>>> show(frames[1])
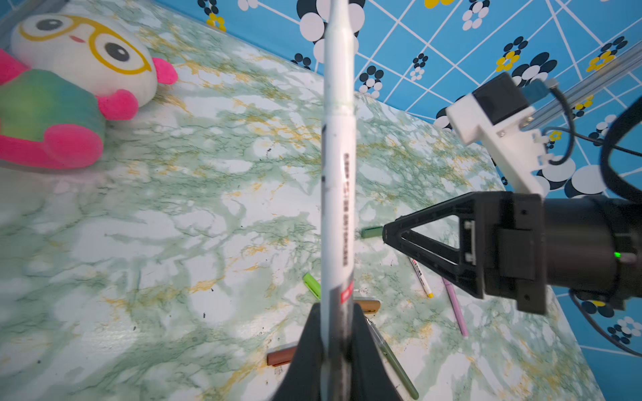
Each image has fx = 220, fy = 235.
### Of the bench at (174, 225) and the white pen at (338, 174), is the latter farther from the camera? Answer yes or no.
no

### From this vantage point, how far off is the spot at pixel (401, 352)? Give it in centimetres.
33.6 centimeters

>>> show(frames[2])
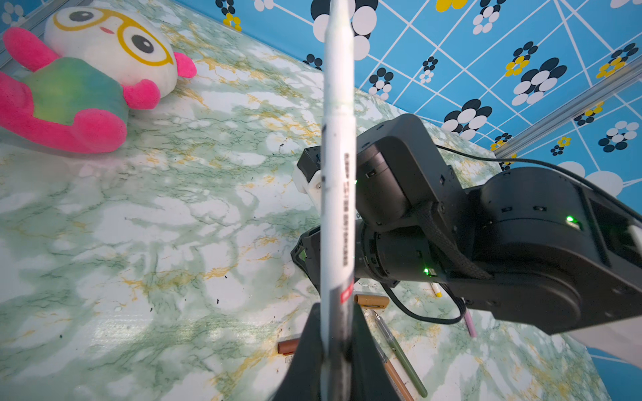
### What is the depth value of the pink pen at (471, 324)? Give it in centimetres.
40.0 centimeters

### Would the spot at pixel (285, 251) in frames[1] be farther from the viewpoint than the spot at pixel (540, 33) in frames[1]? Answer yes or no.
no

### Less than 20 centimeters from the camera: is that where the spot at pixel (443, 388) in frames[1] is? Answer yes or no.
no

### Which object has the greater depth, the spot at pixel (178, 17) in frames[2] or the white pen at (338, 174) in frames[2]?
the spot at pixel (178, 17) in frames[2]

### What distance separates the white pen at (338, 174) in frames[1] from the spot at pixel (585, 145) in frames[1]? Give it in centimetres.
93.8 centimeters

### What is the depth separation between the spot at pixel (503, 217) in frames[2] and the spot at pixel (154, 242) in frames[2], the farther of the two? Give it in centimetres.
11.9 centimeters

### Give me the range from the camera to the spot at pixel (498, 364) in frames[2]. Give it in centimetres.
39.5 centimeters

